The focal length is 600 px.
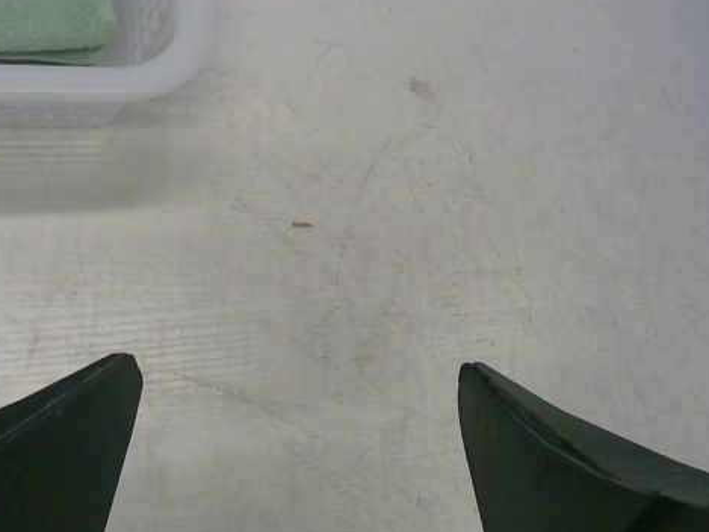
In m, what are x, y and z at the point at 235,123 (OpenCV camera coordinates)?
(-0.069, -0.082, 0.346)

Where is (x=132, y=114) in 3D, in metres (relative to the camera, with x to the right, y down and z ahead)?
(-0.123, -0.084, 0.325)

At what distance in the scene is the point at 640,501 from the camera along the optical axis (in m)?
0.067

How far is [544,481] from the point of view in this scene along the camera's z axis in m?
0.092

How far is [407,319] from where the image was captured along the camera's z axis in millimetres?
354

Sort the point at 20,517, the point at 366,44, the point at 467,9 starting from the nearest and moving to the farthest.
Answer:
the point at 20,517
the point at 366,44
the point at 467,9

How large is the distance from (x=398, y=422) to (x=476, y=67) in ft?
0.813

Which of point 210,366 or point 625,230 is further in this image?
point 625,230

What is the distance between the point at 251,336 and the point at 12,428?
22.9 centimetres

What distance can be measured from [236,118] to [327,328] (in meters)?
0.133

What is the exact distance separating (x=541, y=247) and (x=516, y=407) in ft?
1.020

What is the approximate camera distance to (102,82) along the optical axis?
0.222m

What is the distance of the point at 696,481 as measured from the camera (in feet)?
0.255

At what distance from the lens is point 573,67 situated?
455 millimetres

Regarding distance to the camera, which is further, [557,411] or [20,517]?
[557,411]

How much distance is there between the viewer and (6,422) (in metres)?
0.093

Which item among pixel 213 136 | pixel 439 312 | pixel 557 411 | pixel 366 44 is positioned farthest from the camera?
pixel 366 44

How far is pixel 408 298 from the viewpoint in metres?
0.358

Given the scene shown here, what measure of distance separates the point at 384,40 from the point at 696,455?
1.143ft

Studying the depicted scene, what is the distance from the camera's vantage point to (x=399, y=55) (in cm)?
40.1

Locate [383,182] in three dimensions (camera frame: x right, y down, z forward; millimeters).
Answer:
(17, -51, 372)

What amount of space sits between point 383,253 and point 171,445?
16.2cm

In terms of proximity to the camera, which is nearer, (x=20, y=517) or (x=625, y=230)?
(x=20, y=517)
